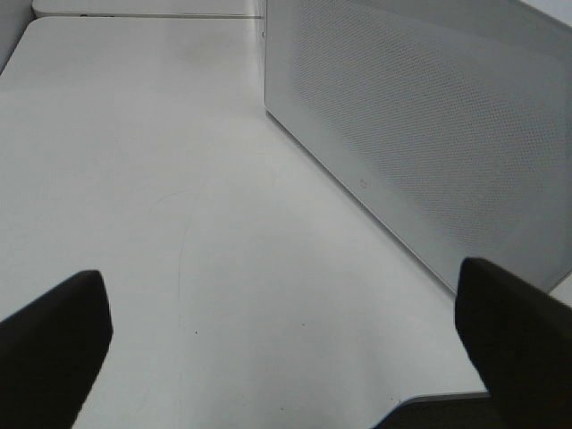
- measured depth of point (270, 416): 32.8 cm
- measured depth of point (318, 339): 36.7 cm
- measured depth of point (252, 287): 39.5 cm
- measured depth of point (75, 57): 60.6 cm
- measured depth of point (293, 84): 46.3 cm
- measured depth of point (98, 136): 51.1 cm
